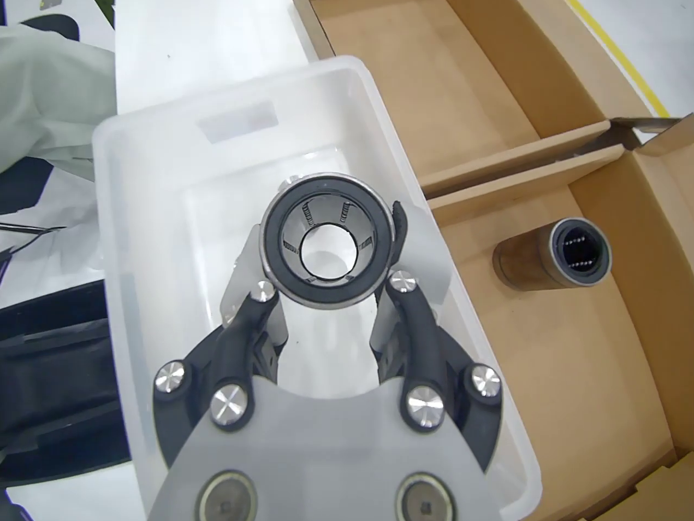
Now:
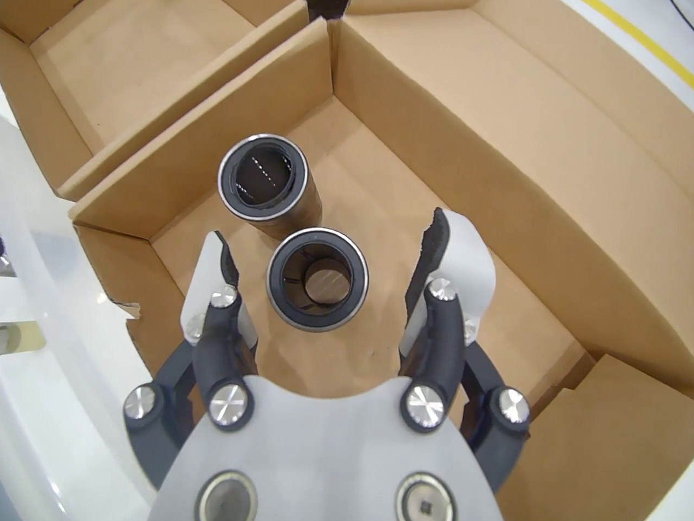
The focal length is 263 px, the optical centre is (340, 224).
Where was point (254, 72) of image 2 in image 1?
[573, 164]
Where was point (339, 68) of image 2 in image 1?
[597, 175]
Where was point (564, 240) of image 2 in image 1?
out of view
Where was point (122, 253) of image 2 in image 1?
hidden
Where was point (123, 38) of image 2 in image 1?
[397, 49]
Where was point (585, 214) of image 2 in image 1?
out of view
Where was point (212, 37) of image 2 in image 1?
[477, 89]
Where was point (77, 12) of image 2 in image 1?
out of view
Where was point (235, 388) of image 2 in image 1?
on the gripper
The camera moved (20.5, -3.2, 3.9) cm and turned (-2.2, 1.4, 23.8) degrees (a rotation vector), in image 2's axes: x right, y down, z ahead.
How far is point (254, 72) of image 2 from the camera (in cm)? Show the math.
Match in image 1: (573, 164)
Lens distortion: too large to triangulate
Depth by eye ≈ 16.6 cm
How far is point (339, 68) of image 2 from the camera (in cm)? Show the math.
Match in image 1: (597, 175)
Lens distortion: too large to triangulate
Depth by eye ≈ 20.3 cm
